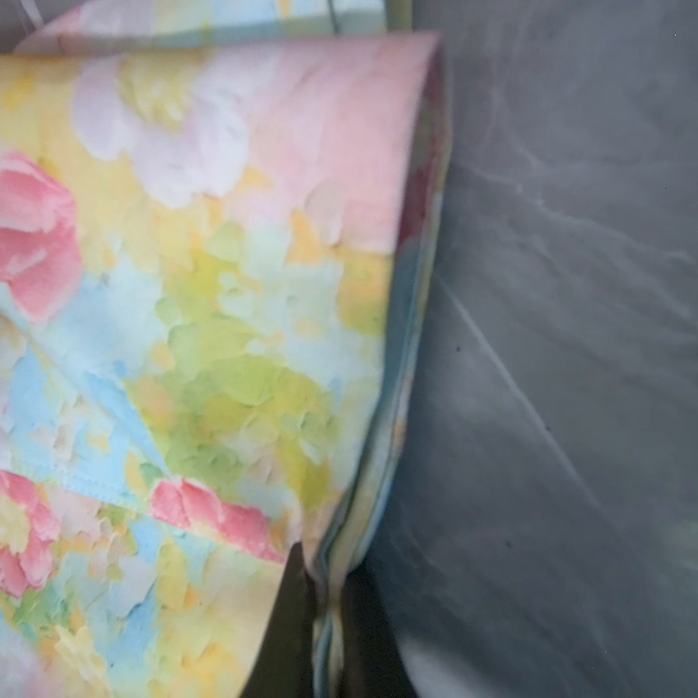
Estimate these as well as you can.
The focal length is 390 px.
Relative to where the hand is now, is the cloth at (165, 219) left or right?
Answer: My answer: left.
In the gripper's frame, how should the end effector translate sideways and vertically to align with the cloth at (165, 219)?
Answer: It's 1.4 inches to the left and 2.9 inches up.
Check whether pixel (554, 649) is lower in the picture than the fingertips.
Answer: Yes.
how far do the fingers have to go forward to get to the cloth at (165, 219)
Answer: Something like 0.8 inches.
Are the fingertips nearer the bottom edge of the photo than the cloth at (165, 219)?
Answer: Yes.
